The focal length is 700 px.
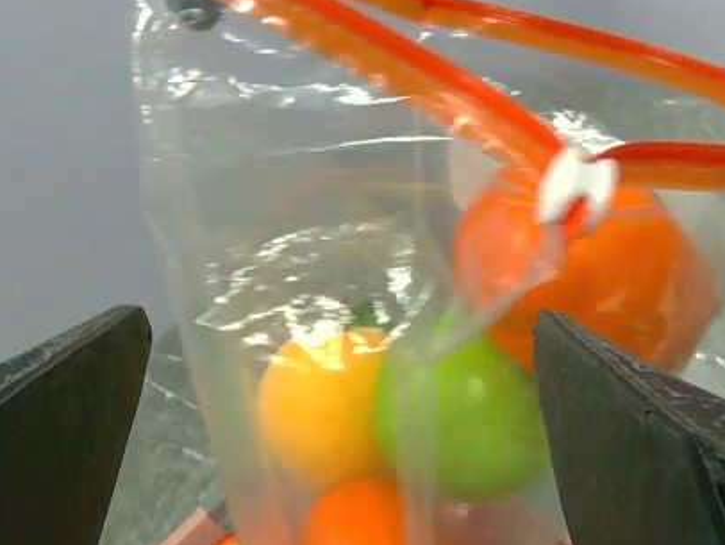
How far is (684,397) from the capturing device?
96mm

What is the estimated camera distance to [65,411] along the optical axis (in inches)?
4.37

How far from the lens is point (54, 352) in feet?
0.373

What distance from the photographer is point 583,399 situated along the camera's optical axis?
11.8 centimetres

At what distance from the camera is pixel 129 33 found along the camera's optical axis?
73.0cm

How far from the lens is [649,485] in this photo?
0.093m

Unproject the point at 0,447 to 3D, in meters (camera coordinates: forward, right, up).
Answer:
(0.093, -0.048, -0.023)

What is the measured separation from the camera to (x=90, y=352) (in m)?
0.122

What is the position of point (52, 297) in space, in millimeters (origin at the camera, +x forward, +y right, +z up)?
(733, -325, -26)

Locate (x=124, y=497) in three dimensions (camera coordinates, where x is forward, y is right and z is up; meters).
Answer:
(0.668, -0.225, -0.212)

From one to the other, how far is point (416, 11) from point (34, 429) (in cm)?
18.3

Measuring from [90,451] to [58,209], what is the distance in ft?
2.172

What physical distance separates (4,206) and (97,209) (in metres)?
0.095

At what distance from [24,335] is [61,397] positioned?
681 millimetres

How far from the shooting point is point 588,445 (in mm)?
115

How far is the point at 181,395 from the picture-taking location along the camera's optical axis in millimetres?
744
